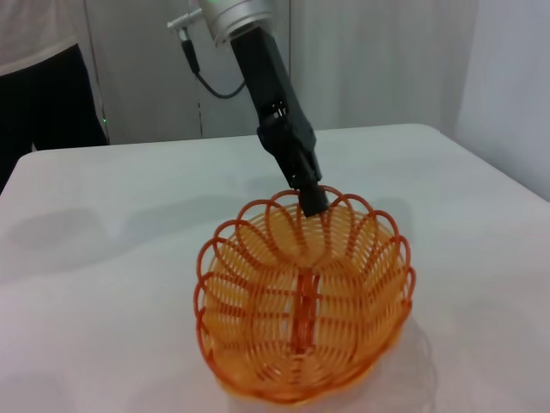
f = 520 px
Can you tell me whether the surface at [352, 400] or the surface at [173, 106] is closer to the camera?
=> the surface at [352, 400]
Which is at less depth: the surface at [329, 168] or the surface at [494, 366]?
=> the surface at [494, 366]
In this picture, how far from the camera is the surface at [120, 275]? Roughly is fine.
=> about 46 cm
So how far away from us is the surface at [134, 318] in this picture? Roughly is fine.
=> about 41 cm
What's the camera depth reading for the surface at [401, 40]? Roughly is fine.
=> about 97 cm
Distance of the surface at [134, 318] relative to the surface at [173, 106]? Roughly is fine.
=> about 142 cm
